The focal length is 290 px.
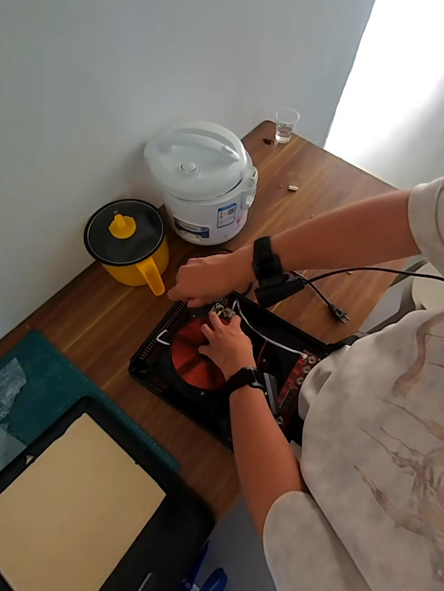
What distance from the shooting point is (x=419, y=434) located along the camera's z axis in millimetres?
234

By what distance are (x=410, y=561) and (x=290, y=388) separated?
384mm

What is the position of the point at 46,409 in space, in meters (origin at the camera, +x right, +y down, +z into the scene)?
(-0.374, 0.241, 0.599)

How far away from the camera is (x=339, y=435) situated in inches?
12.01

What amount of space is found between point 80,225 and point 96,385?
0.399m

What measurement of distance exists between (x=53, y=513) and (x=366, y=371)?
0.565 metres

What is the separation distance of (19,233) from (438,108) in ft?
5.572

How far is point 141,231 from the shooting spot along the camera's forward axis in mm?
689

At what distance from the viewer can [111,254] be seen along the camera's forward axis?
0.695 m

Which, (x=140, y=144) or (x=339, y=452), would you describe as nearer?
(x=339, y=452)

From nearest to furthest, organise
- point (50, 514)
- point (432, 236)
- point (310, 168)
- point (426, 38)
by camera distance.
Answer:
point (432, 236)
point (50, 514)
point (310, 168)
point (426, 38)

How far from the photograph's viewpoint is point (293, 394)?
1.834ft

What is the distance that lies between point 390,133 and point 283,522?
1.723 meters

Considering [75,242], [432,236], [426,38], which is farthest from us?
[426,38]

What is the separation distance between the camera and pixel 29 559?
0.451m

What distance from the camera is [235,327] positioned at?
542 millimetres

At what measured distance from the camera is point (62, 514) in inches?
19.29

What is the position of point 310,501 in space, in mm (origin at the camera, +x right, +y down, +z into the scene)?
(84, 197, 273)

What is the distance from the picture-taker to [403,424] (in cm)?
25.5

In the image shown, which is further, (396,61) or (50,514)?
(396,61)

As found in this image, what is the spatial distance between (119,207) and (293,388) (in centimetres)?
55.2

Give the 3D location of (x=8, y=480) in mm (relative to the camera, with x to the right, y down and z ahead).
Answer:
(-377, 327, 496)
